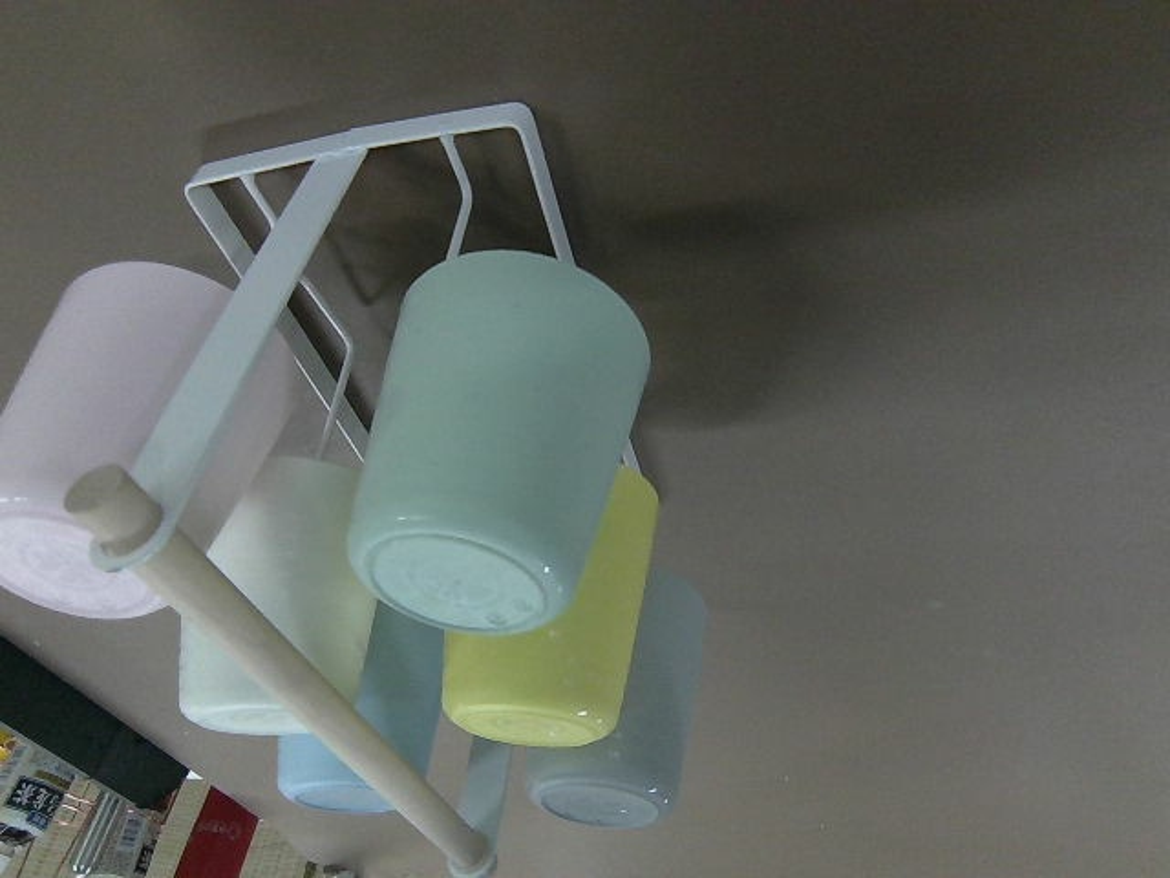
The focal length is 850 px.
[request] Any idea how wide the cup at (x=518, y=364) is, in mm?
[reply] Something like 62 mm.
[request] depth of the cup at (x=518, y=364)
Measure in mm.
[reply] I'd say 207 mm.
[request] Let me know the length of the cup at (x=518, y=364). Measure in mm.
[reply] It comes to about 100 mm.
